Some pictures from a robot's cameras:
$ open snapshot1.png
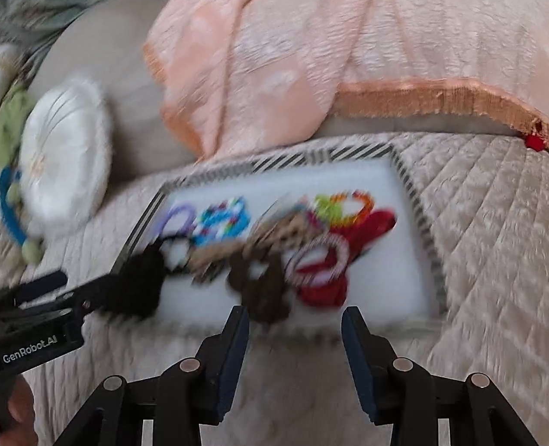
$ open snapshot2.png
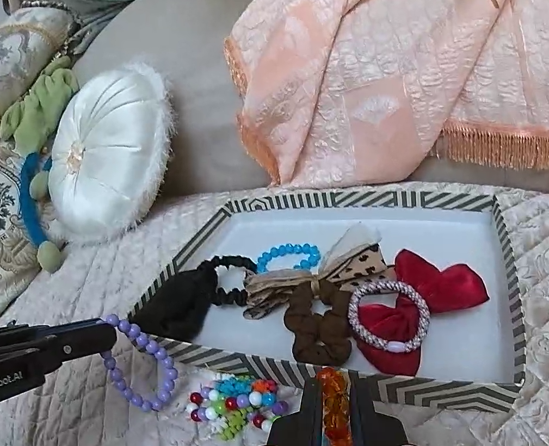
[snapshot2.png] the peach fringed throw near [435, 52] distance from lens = 0.345 m
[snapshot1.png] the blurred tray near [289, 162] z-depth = 0.334 m
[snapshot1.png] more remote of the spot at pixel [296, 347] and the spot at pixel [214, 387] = The spot at pixel [296, 347]
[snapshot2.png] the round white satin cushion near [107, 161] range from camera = 0.564 m
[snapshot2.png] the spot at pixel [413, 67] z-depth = 0.369 m
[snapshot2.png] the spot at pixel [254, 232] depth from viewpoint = 0.427 m
